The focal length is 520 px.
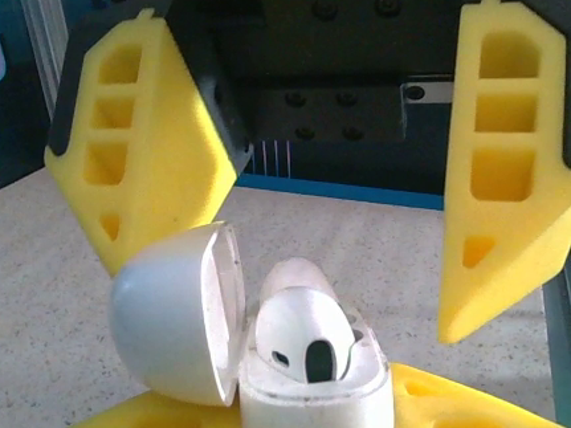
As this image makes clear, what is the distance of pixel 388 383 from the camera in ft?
0.212

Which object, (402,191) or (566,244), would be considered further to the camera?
(402,191)

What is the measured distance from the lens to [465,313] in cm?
8.8

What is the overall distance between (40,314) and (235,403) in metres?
0.465

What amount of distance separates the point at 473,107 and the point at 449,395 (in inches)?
1.98

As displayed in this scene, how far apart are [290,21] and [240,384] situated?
0.334 feet

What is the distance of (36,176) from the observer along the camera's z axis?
0.773m

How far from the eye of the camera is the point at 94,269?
54.2 centimetres

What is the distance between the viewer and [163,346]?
0.064 meters

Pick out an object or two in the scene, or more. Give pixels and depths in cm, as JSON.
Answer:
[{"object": "charging case", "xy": [318, 416], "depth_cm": 5.9}]

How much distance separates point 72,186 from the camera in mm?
113

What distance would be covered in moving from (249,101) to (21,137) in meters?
0.717

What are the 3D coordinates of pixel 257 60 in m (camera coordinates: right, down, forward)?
(-0.008, -0.045, 0.151)

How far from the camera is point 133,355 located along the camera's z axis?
66mm

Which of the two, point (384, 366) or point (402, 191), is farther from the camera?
point (402, 191)

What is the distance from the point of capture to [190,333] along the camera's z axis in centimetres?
6.3

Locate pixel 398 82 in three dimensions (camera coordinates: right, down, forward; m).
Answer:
(0.032, -0.037, 0.144)

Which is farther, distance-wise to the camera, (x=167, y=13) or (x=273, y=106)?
(x=273, y=106)
